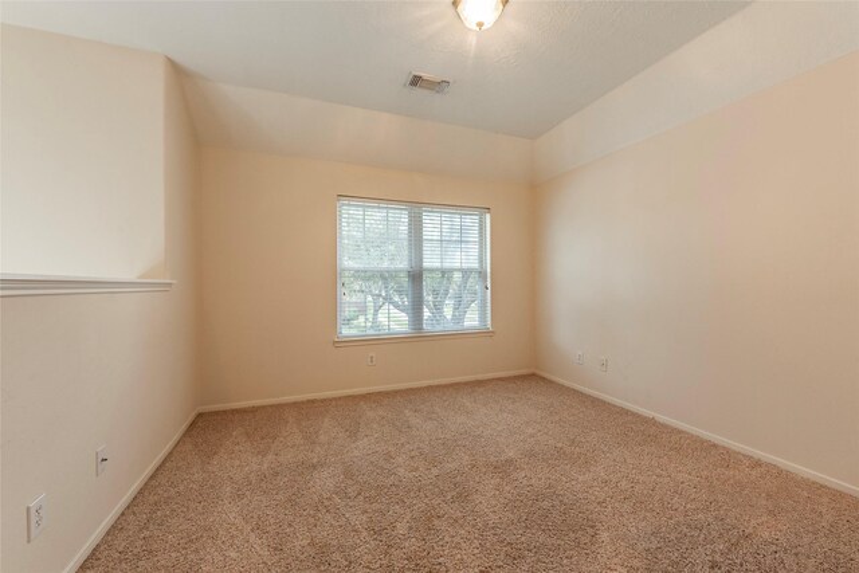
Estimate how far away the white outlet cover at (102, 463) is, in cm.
145.6
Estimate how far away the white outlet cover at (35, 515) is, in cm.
109.7
